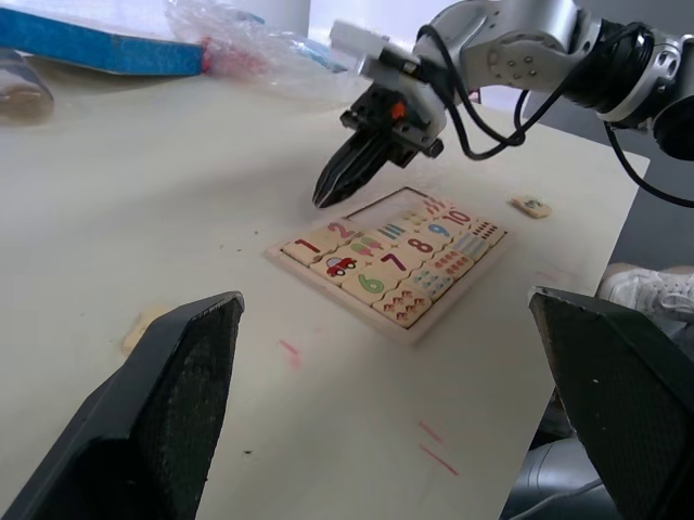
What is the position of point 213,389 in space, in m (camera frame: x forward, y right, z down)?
(0.082, -0.026, 0.025)

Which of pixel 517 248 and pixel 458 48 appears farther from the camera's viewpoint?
pixel 517 248

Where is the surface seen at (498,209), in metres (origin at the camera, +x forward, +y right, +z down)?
(0.442, 0.156, -0.052)

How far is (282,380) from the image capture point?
0.23 metres

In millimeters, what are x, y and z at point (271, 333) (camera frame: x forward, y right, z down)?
(253, -45, 44)

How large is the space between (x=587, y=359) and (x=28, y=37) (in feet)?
2.25

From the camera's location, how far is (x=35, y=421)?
0.19 meters

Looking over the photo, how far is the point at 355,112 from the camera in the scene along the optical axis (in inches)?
13.34

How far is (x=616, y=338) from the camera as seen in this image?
0.07 metres

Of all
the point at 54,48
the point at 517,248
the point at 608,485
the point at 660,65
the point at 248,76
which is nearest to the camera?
the point at 608,485

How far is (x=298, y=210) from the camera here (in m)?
0.37

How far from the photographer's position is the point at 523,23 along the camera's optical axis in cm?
29.3

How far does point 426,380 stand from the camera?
9.56 inches

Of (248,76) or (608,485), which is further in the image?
(248,76)

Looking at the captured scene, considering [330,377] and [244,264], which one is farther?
[244,264]

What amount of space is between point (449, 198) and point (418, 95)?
15.2cm

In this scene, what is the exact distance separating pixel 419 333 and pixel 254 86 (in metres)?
0.53

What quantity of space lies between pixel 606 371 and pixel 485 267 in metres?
0.28

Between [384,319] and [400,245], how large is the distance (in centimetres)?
9.1

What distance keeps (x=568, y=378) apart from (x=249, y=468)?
0.493 feet

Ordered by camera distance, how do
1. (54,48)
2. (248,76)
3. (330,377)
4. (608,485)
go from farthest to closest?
(248,76), (54,48), (330,377), (608,485)

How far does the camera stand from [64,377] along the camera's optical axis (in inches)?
8.10

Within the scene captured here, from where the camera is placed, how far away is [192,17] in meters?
0.69
